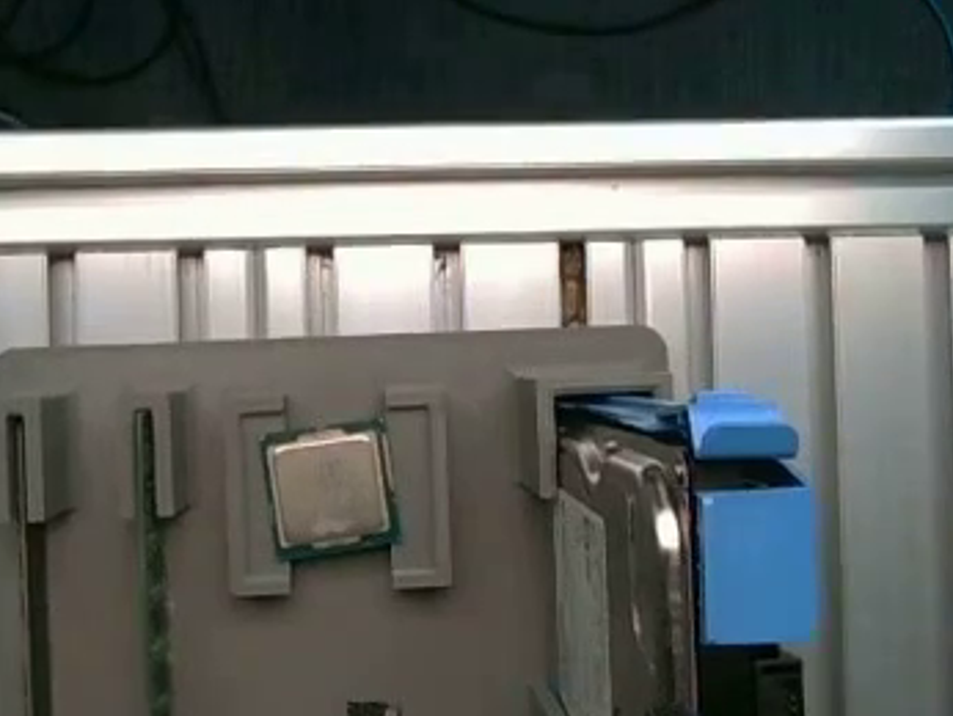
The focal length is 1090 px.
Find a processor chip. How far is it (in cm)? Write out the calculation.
Position in the image: (331, 494)
Edge pixels: (322, 431), (339, 551)
Apparent span = √((339 − 322)² + (551 − 431)²) = 121 px
True span ≈ 3.6 cm
Distance from the camera = focal length × true span ÷ apparent span = 1090 × 3.6 ÷ 121 = 32.4 cm
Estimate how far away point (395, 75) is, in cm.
118.2
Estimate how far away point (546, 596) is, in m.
0.334
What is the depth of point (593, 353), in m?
0.338
